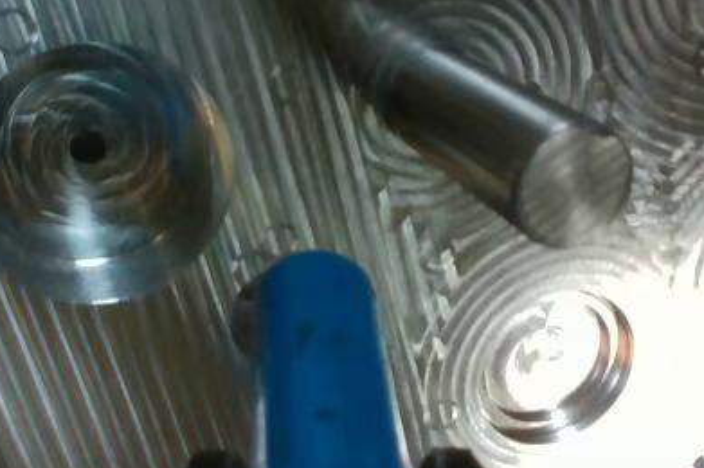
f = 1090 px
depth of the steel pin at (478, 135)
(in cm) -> 14.6 centimeters.
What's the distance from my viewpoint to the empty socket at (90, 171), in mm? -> 168 millimeters.
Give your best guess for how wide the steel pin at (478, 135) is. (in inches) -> 0.6 inches.
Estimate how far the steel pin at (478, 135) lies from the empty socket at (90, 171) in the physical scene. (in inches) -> 2.4 inches.
